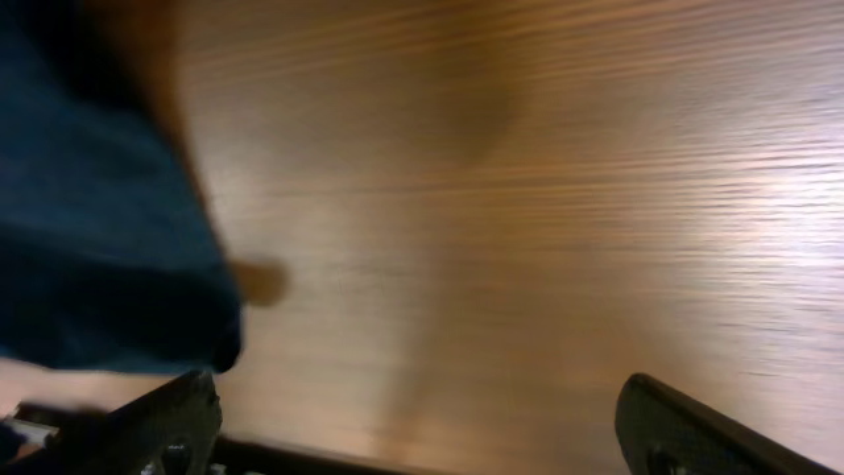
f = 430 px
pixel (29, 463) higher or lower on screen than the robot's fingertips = lower
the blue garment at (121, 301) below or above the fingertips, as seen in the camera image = above
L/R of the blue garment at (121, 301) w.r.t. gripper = left
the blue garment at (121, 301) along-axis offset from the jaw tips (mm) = 135
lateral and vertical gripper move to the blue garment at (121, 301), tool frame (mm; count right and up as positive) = (-173, -66)
